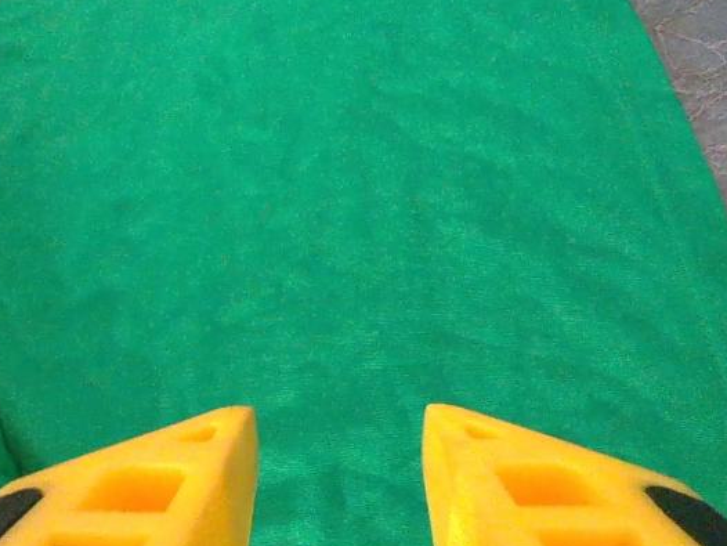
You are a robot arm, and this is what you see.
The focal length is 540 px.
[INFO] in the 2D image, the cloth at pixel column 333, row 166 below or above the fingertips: Above.
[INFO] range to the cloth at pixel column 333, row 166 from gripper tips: 6.3 in.
